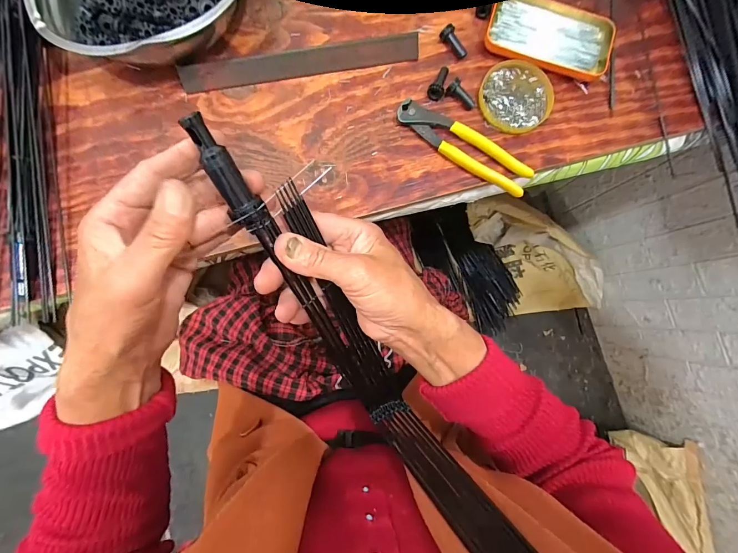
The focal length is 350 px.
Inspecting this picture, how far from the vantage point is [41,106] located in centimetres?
37.5

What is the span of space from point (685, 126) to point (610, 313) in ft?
2.63

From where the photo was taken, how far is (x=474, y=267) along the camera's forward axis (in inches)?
44.30

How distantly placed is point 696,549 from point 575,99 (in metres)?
1.16

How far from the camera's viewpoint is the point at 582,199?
42.45 inches

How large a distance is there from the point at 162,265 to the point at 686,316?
1.08 metres

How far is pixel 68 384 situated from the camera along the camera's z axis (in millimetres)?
206

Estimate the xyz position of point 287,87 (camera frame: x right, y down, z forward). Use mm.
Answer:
(-93, -216, 398)

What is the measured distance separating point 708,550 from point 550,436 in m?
1.06

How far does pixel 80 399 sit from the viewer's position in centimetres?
21.1

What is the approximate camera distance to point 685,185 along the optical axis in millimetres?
768

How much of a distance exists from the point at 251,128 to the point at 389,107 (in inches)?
6.25

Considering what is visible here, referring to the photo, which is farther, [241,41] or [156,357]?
[241,41]

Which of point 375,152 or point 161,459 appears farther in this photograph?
point 375,152

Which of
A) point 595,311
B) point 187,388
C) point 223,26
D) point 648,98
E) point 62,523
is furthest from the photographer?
point 595,311

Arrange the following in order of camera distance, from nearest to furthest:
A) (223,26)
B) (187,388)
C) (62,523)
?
(62,523) → (223,26) → (187,388)

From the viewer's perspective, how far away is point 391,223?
0.63 m

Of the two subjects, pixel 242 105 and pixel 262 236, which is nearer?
pixel 262 236

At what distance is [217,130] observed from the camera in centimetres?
38.6

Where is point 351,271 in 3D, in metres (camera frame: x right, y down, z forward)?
(-0.012, -0.004, 0.232)

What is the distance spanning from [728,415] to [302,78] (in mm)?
1105

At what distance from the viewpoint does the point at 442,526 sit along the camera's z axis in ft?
0.68

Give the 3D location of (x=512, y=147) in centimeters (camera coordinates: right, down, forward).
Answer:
(16.6, -14.9, 40.4)
